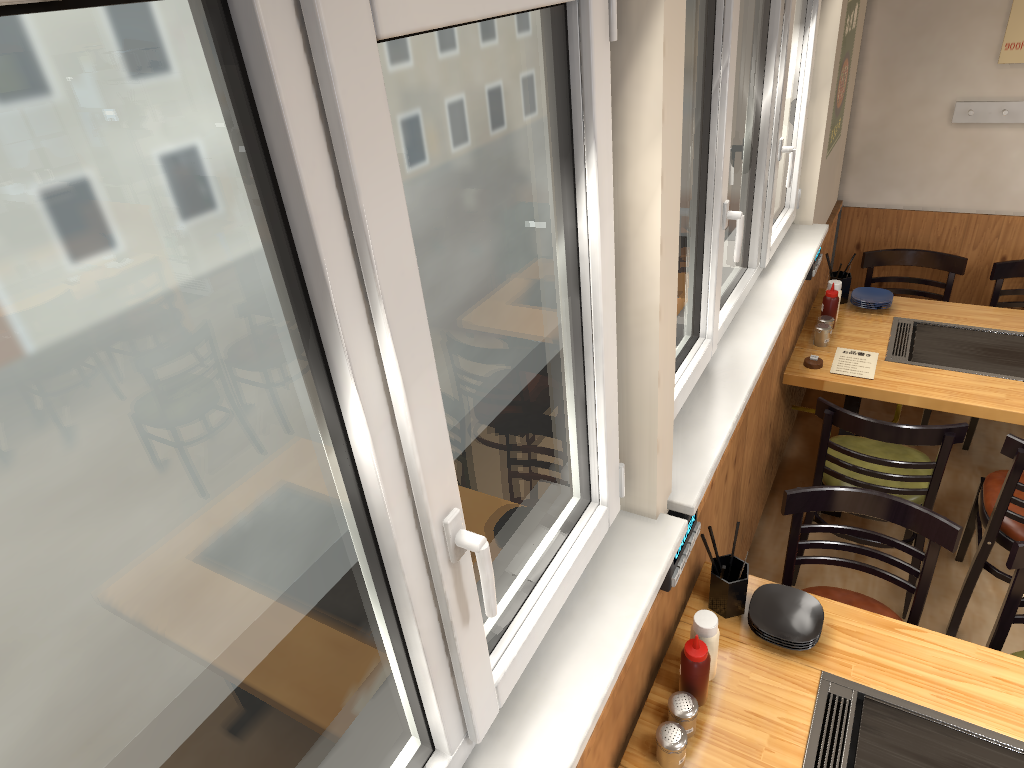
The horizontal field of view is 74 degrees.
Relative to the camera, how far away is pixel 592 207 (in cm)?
101.9

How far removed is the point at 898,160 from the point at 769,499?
1.755 metres

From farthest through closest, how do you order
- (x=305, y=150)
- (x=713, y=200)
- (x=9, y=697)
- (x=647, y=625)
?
(x=9, y=697)
(x=713, y=200)
(x=647, y=625)
(x=305, y=150)

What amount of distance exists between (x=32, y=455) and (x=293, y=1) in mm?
1993

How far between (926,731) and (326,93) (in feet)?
5.357

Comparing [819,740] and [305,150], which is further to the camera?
[819,740]

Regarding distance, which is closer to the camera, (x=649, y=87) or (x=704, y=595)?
(x=649, y=87)

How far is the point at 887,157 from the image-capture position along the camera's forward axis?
3.260 meters

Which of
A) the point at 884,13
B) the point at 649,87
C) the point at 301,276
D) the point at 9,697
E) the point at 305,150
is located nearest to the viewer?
the point at 305,150

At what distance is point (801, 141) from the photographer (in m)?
2.552

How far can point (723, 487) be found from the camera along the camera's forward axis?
197.2cm

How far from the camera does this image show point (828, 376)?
2551 mm

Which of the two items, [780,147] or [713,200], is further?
[780,147]

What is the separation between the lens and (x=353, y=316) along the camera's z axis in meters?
0.627

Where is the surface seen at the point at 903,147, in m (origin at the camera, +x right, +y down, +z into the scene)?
(1.863, -1.126, 3.208)

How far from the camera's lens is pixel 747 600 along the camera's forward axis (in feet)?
5.629

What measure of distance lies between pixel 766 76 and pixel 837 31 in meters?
0.645

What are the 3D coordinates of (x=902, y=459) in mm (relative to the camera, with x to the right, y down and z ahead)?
(1433, 277, 2474)

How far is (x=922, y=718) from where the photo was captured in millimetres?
1422

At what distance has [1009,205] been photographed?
3.115m

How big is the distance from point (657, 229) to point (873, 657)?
115.3cm

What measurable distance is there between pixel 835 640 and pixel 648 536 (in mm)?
607

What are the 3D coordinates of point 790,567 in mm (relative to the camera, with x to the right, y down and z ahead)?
(842, 554, 2036)
